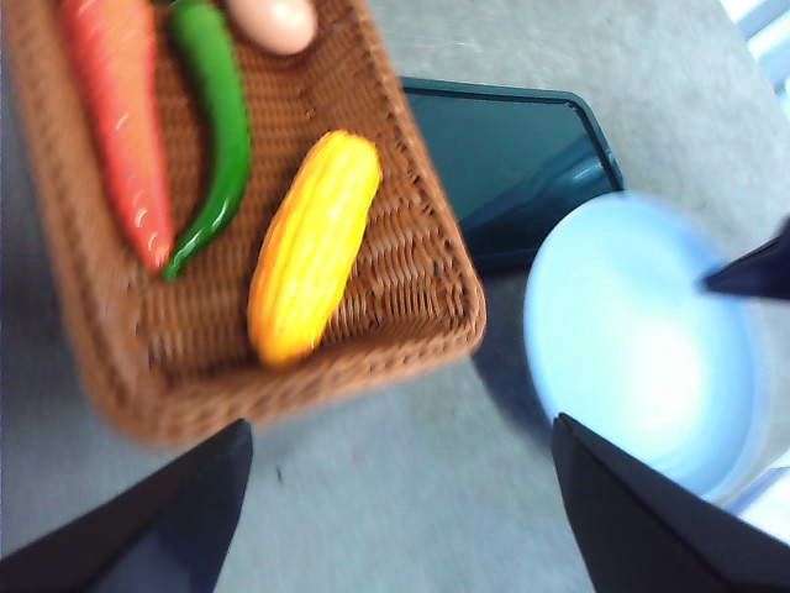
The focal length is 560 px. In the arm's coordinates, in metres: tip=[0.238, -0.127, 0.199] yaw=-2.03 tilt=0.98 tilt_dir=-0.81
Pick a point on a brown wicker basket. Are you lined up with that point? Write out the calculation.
Brown wicker basket: at (168, 367)
Going straight down, the gripper lands at: (229, 538)
Error right in the image ≈ -0.044 m
Error up in the image ≈ 0.071 m
Image right, in the arm's axes = (cos(yaw), sin(yaw)) = (cos(-2.03), sin(-2.03)) = (-0.443, -0.896)
Image up, in the arm's axes = (-sin(yaw), cos(yaw)) = (0.896, -0.443)
Move = error right × image right + error up × image up = -0.044 × (-0.443, -0.896) + 0.071 × (0.896, -0.443) = (0.083, 0.008) m
Goal = tip + move = (0.238, -0.127) + (0.083, 0.008) = (0.321, -0.119) m
Length of the move = √(0.083² + 0.008²) = 0.083 m
Lined up (within 0.02 m)? 0.083 ≥ 0.02, so no
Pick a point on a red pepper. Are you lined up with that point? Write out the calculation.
Red pepper: at (111, 33)
Going straight down, the gripper lands at: (229, 538)
Error right in the image ≈ -0.105 m
Error up in the image ≈ 0.212 m
Image right, in the arm's axes = (cos(yaw), sin(yaw)) = (cos(-2.03), sin(-2.03)) = (-0.443, -0.896)
Image up, in the arm's axes = (-sin(yaw), cos(yaw)) = (0.896, -0.443)
Move = error right × image right + error up × image up = -0.105 × (-0.443, -0.896) + 0.212 × (0.896, -0.443) = (0.236, 0.000) m
Goal = tip + move = (0.238, -0.127) + (0.236, 0.000) = (0.474, -0.127) m
Length of the move = √(0.236² + 0.000²) = 0.236 m
Lined up (within 0.02 m)? 0.236 ≥ 0.02, so no
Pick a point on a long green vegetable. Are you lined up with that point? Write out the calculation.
Long green vegetable: at (201, 37)
Going straight down, the gripper lands at: (229, 538)
Error right in the image ≈ -0.067 m
Error up in the image ≈ 0.244 m
Image right, in the arm's axes = (cos(yaw), sin(yaw)) = (cos(-2.03), sin(-2.03)) = (-0.443, -0.896)
Image up, in the arm's axes = (-sin(yaw), cos(yaw)) = (0.896, -0.443)
Move = error right × image right + error up × image up = -0.067 × (-0.443, -0.896) + 0.244 × (0.896, -0.443) = (0.248, -0.048) m
Goal = tip + move = (0.238, -0.127) + (0.248, -0.048) = (0.486, -0.175) m
Length of the move = √(0.248² + (-0.048)²) = 0.253 m
Lined up (within 0.02 m)? 0.253 ≥ 0.02, so no
